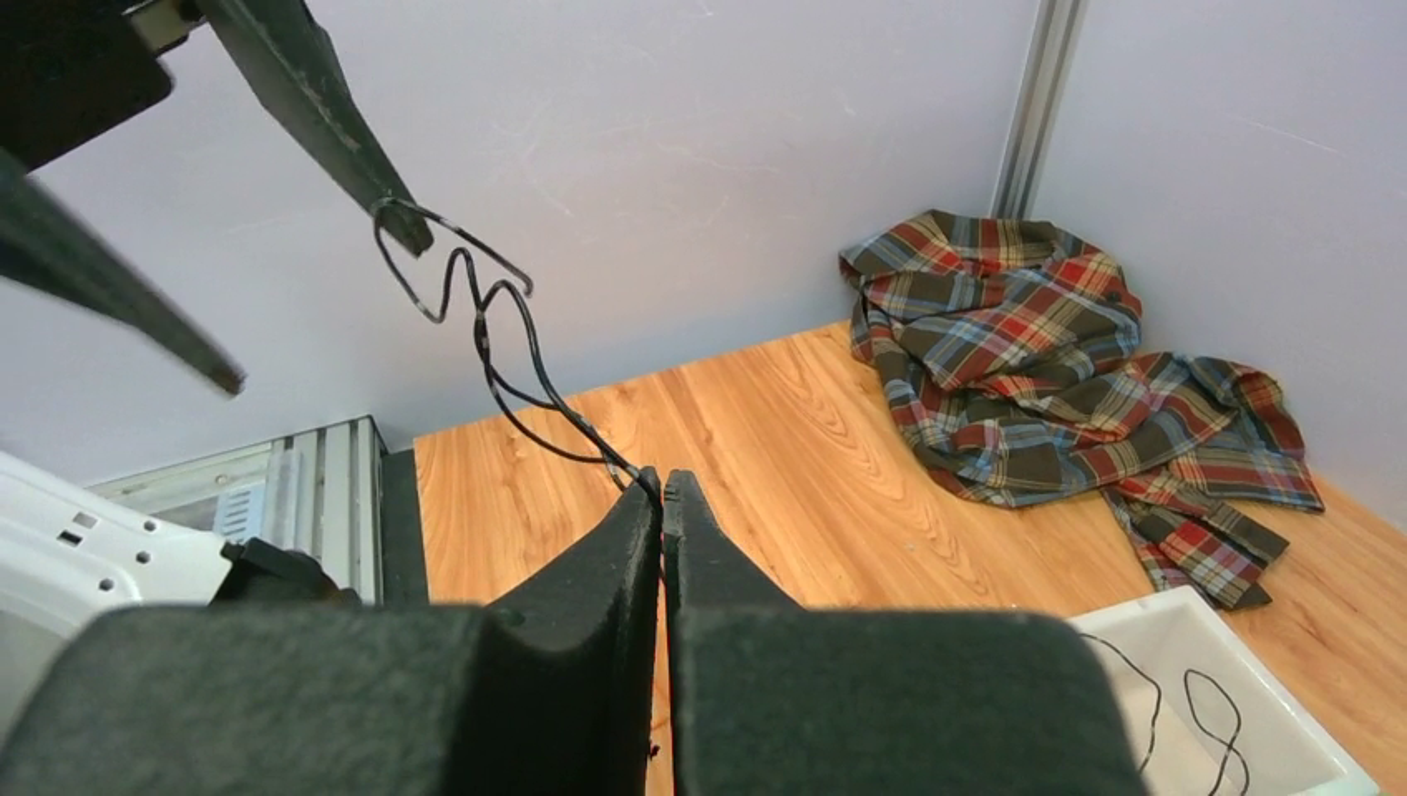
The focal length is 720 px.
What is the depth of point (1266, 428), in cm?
60.2
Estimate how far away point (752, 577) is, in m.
0.090
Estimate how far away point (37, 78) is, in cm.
15.0
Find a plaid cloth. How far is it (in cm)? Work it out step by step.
Position in the image: (1042, 415)
Edge pixels: (843, 274), (1278, 503)
Span in the image = sqrt((1278 - 843)^2 + (503 - 274)^2) = 492 px
Physical span ≈ 43.1 cm
Depth = focal length * physical span / span in the image = 720 * 43.1 / 492 = 63.1 cm
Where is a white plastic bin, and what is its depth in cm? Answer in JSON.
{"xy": [1165, 629], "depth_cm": 42.3}
